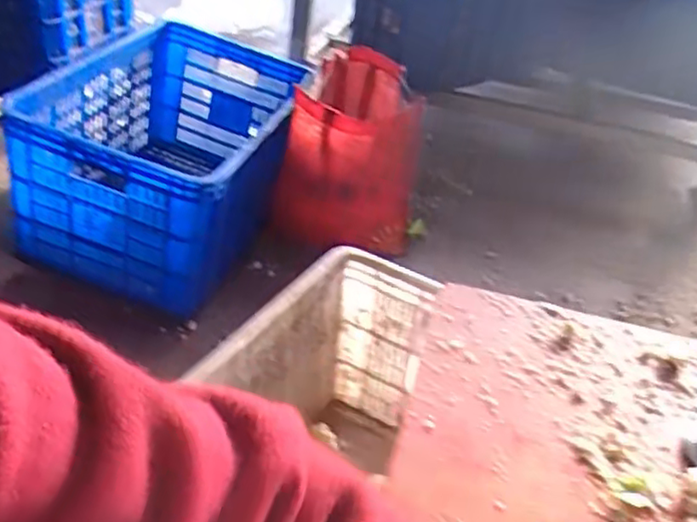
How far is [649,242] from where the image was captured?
1350 mm

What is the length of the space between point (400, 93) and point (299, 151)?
0.901 ft

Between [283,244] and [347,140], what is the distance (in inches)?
9.37

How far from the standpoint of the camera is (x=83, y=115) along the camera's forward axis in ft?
3.916

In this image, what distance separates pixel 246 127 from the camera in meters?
1.467

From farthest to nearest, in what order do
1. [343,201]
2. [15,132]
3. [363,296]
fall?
[343,201] → [15,132] → [363,296]

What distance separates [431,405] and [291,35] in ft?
6.318

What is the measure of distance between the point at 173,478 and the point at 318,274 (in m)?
0.574

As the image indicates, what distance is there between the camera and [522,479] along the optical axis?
0.472 metres

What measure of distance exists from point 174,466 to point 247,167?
37.02 inches

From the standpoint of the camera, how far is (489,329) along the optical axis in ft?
1.973

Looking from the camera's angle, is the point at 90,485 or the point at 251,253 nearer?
the point at 90,485

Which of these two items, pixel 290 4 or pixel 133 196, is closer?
pixel 133 196

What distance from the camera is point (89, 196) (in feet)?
3.302

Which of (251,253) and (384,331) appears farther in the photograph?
(251,253)

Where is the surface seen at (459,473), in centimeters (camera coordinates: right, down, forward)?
(7.7, 14.9, 46.6)

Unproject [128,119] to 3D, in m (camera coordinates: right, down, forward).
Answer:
(-0.459, -0.295, 1.395)

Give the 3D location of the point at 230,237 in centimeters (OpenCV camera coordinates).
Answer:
(-21.7, -4.3, 123.0)

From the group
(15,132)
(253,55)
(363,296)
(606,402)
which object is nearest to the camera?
(606,402)

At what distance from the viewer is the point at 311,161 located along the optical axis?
1165mm

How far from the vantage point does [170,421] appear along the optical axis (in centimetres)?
24.2

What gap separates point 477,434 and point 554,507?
73 mm

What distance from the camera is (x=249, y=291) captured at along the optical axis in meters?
1.247
